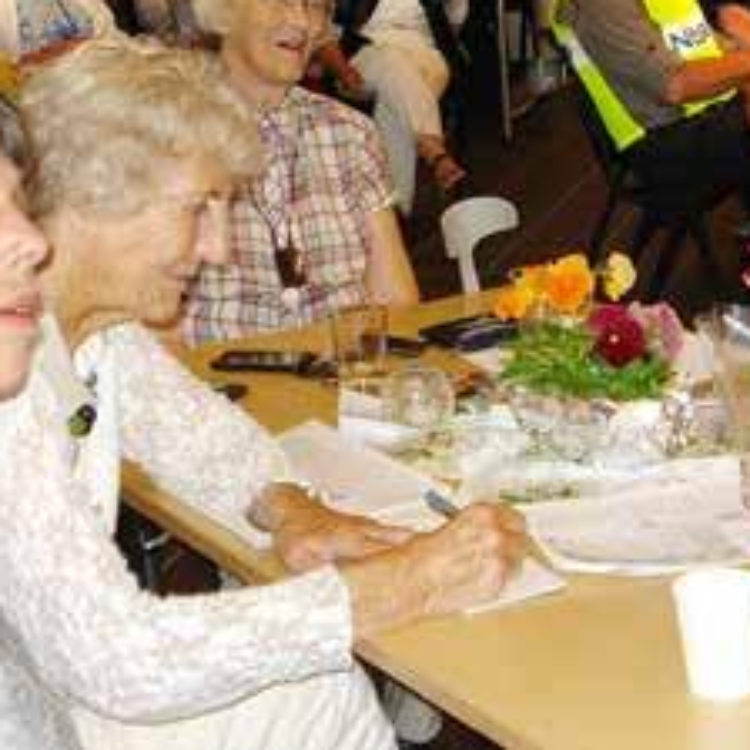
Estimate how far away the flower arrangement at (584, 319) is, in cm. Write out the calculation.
Edges: (508, 349), (674, 349)
Actual size ≈ 19.6 cm
Size in the image = 674 - 508 = 166 px
Focal length ≈ 1950 px
Depth = focal length * actual size / size in the image = 1950 * 19.6 / 166 = 230.2 cm
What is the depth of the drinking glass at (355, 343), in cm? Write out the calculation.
Edges: (358, 305), (358, 381)
Actual size ≈ 10.6 cm
Size in the image = 381 - 305 = 76 px
Depth = focal length * actual size / size in the image = 1950 * 10.6 / 76 = 272.0 cm
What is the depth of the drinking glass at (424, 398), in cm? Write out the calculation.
Edges: (385, 399), (456, 399)
Actual size ≈ 9.0 cm
Size in the image = 456 - 385 = 71 px
Depth = focal length * actual size / size in the image = 1950 * 9.0 / 71 = 247.2 cm
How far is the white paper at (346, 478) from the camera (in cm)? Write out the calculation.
Edges: (277, 436), (431, 514)
Actual size ≈ 20.5 cm
Size in the image = sqrt((431 - 277)^2 + (514 - 436)^2) = 173 px
Depth = focal length * actual size / size in the image = 1950 * 20.5 / 173 = 231.1 cm
